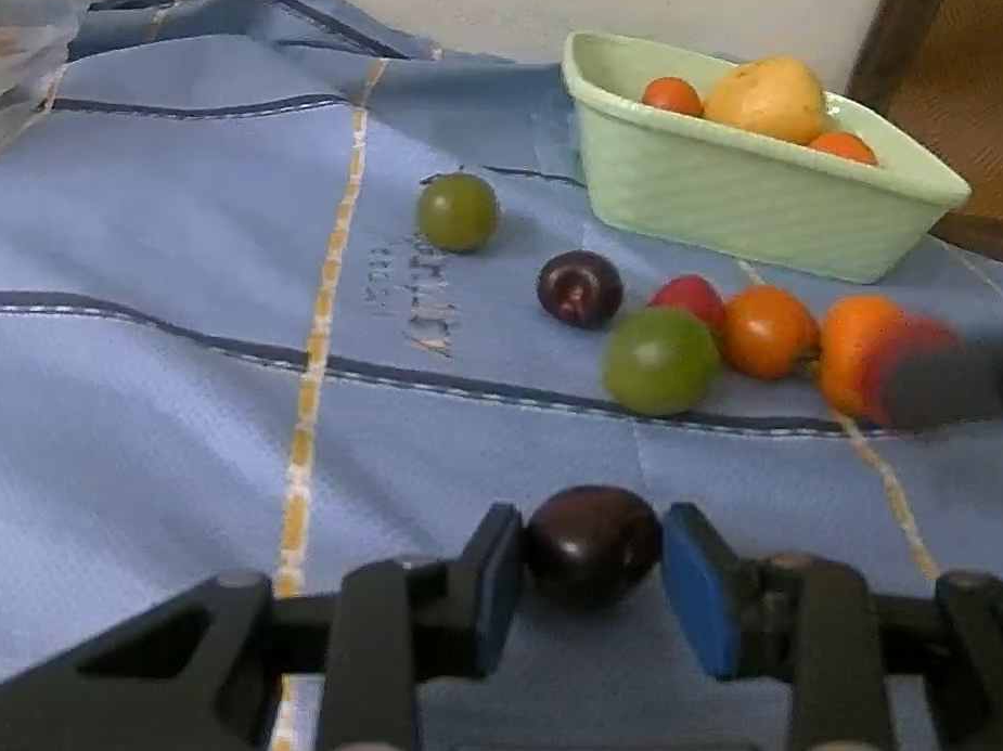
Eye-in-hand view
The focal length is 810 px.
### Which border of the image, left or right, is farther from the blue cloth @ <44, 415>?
right

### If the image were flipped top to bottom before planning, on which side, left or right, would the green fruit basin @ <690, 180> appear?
right

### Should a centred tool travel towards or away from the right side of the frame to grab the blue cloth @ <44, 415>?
away from

